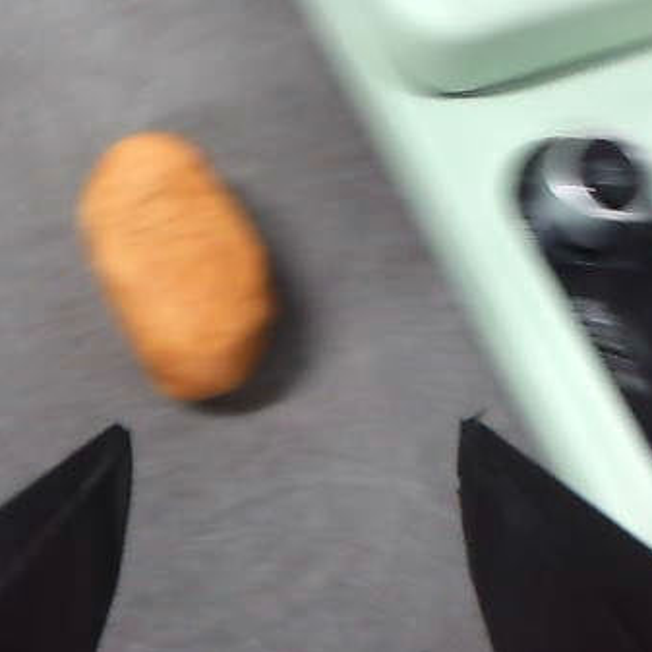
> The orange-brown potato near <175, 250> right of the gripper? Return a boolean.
false
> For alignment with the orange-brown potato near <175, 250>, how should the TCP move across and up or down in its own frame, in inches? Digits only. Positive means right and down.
[-1.5, 1.1]
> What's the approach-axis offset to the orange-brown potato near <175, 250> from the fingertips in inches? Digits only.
5.8
